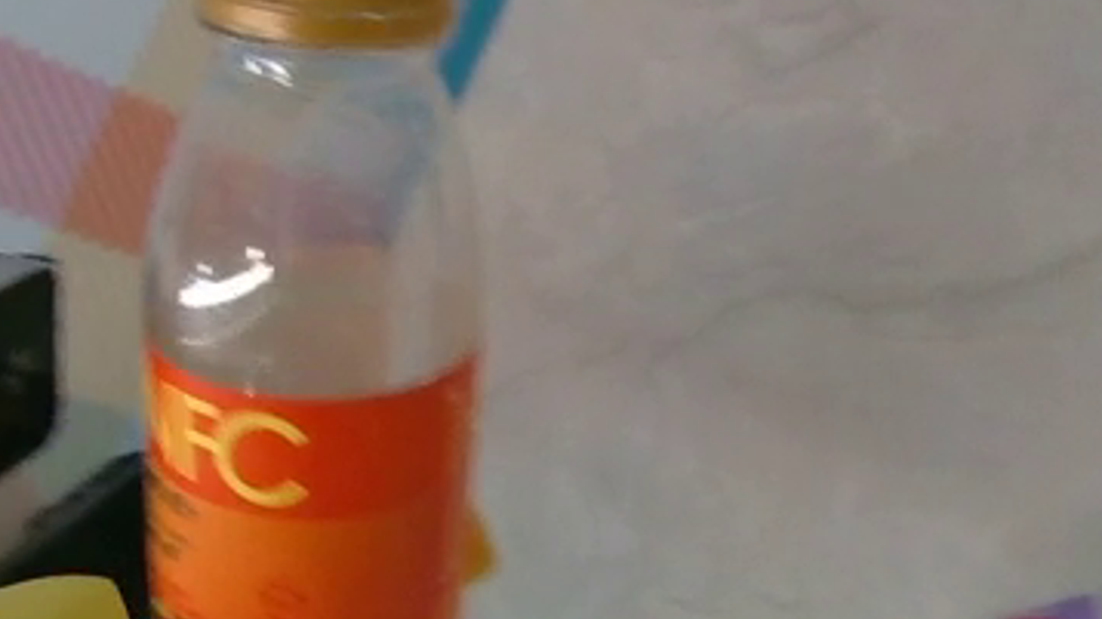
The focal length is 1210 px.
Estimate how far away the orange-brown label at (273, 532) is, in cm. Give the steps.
Actual size ≈ 5.4 cm
Endpoints: (152, 530), (466, 536)
Size in pixels = √((466 − 152)² + (536 − 530)²) = 314 px
Depth = focal length × actual size ÷ size in pixels = 1210 × 5.4 ÷ 314 = 20.8 cm
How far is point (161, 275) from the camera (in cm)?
19.6
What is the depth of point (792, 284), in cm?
46.3
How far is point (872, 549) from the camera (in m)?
0.387
